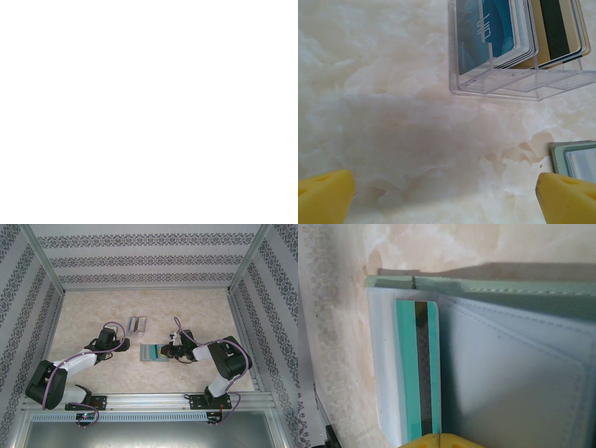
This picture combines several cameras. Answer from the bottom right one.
Input: Pick the nearer of the teal-green card at (419, 379) and pixel (370, 232).
Output: Pretty sure it's the teal-green card at (419, 379).
Input: Pick the nearer of pixel (545, 309) and pixel (463, 369).
Output: Pretty sure it's pixel (545, 309).
Input: Pick the nearer of pixel (458, 398) and pixel (299, 444).
Output: Pretty sure it's pixel (458, 398).
Input: Pick the nearer of pixel (441, 373) and pixel (336, 368).
Output: Pretty sure it's pixel (441, 373).
Input: Estimate how far the teal-green card at (419, 379) lies from pixel (463, 369) in the physical scene.
Output: About 2.1cm.
Input: How far do you reckon pixel (336, 368) is from pixel (545, 309)?
Output: I get 34.0cm.
